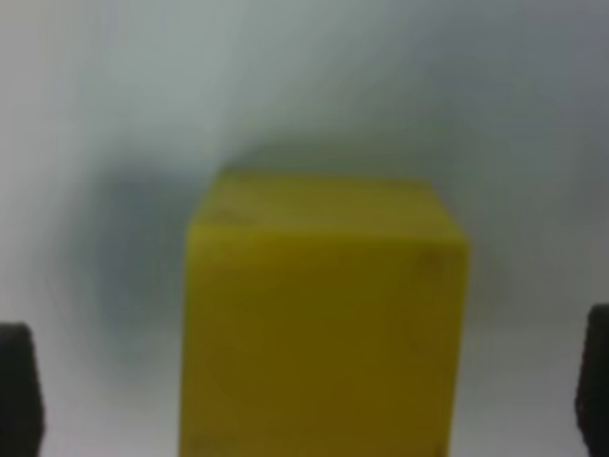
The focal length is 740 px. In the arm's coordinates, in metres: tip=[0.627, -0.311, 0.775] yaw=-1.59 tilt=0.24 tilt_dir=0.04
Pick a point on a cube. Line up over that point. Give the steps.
Cube: pixel (323, 316)
Where the gripper would land: (301, 356)
Gap right in the picture ≈ 0.003 m
Gap up in the picture ≈ 0.009 m
Picture right, in the arm's axes = (cos(yaw), sin(yaw)) = (cos(-1.59), sin(-1.59)) = (-0.019, -1.000)
Picture up, in the arm's axes = (-sin(yaw), cos(yaw)) = (1.000, -0.019)
Move = gap right * picture right + gap up * picture up = 0.003 * (-0.019, -1.000) + 0.009 * (1.000, -0.019) = (0.009, -0.003) m
Target = tip + move = (0.627, -0.311) + (0.009, -0.003) = (0.636, -0.314) m
Length of the move = sqrt(0.009^2 + (-0.003)^2) = 0.009 m
Already lined up (within 0.02 m)? 0.009 < 0.02, so yes
